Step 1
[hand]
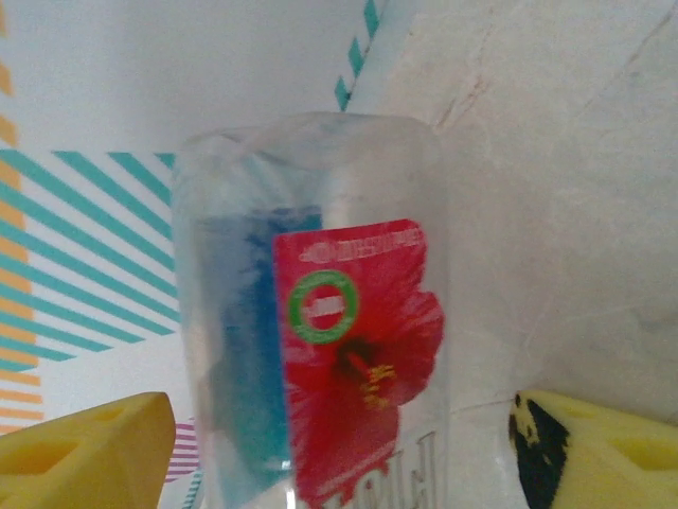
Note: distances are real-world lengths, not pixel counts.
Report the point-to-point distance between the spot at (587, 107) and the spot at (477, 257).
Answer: 3.8cm
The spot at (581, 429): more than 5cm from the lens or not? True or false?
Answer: True
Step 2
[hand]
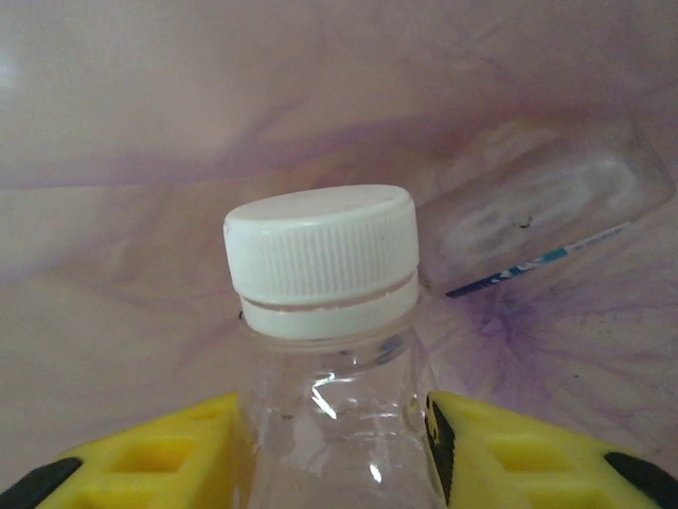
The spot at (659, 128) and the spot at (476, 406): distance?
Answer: 22.6cm
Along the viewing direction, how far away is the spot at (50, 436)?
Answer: 32.7cm
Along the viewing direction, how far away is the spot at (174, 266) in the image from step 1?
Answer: 15.0cm
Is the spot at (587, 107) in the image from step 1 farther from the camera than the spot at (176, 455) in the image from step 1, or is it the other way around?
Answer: The spot at (176, 455) in the image from step 1
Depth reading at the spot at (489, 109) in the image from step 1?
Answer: 9.2cm
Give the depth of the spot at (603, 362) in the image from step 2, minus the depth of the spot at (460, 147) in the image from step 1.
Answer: 14.6cm
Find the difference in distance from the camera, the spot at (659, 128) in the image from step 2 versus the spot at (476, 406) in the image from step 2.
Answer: 14.1cm
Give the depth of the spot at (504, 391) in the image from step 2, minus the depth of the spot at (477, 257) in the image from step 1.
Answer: 17.0cm
